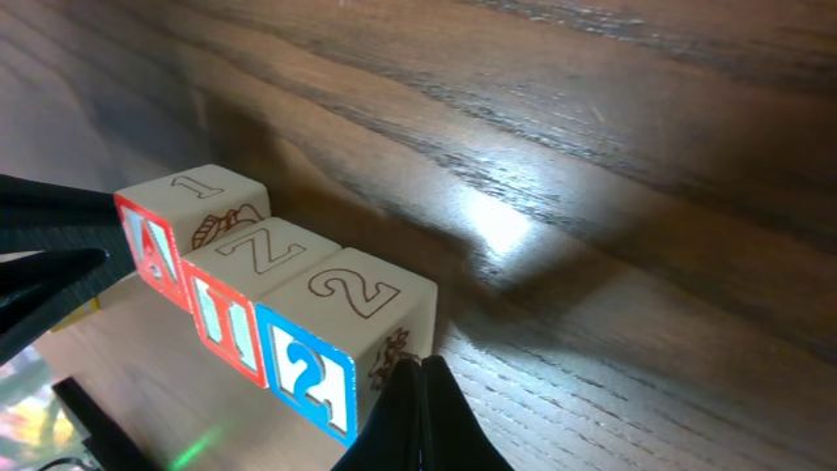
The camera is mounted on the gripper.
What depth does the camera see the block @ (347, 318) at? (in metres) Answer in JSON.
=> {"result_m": 0.087}
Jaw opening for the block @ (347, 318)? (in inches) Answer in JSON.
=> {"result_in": 1.6}
